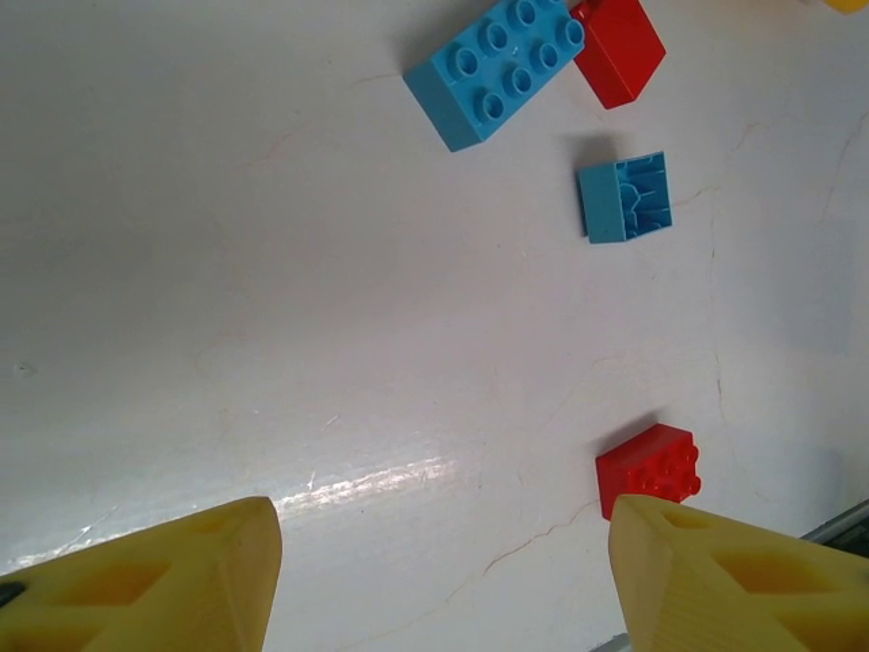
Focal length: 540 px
**From the camera's view, which side of the gripper is the red lego at (x=649, y=469) not on, left or right?**
Left

**Should an alarm that triggers when the red lego at (x=649, y=469) is left of the gripper in the camera view stay silent?**
Yes

**If you had to nudge the overturned small blue lego at (x=625, y=197) into the gripper's reach, which direction, right or left, in the camera frame would you nudge it?**
Left

